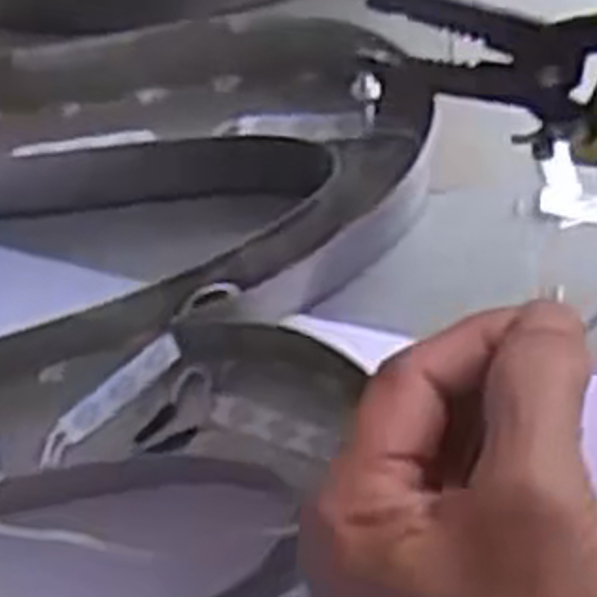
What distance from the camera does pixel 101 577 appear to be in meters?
0.465

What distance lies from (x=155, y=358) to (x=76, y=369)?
33mm

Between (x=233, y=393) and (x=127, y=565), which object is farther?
(x=233, y=393)

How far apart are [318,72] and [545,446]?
30.8 centimetres

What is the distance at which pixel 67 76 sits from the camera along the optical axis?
0.580 metres

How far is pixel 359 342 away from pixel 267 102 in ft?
0.386

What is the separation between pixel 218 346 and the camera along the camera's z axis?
1.760ft

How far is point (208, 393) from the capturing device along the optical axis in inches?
21.01

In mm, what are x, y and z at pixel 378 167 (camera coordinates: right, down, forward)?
(34, -55, 550)

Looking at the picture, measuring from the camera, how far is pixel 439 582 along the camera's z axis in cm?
29.0

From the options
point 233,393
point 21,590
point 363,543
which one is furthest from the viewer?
point 233,393

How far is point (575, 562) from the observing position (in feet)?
0.945

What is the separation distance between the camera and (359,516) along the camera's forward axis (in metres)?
0.312

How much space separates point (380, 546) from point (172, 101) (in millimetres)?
320

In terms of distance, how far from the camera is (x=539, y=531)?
11.35 inches

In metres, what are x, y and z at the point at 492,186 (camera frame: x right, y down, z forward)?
(0.082, -0.048, 0.555)

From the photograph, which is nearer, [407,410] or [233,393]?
[407,410]

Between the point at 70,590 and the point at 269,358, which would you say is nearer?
the point at 70,590

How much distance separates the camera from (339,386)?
532 millimetres

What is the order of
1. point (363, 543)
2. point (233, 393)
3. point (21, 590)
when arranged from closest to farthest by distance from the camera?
point (363, 543), point (21, 590), point (233, 393)

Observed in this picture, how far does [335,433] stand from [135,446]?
7.9 centimetres

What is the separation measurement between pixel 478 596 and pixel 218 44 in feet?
1.105

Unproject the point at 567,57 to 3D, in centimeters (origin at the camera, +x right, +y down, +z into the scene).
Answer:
(7.4, -6.6, 35.6)
